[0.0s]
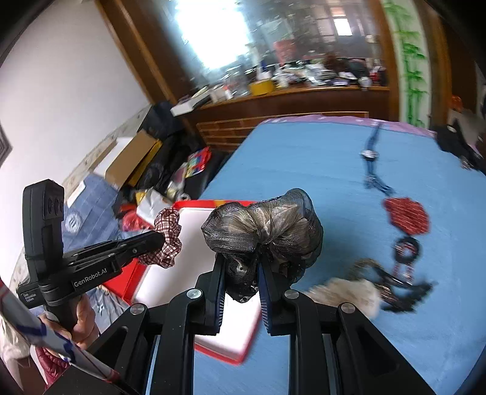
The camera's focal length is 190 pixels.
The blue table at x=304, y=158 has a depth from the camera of 42.9cm.
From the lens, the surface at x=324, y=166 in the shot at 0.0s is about 38.7cm away.
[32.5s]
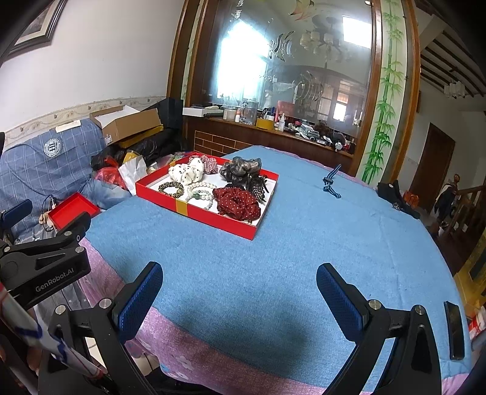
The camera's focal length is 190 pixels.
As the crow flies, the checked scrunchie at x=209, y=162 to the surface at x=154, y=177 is 15.8cm.
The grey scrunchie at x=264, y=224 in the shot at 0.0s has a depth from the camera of 10.3cm.
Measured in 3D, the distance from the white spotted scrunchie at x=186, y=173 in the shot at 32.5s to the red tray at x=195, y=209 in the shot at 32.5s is 12.7cm.
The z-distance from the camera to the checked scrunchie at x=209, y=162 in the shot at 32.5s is 49.3cm.
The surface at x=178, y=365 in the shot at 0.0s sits 3.9cm from the camera.
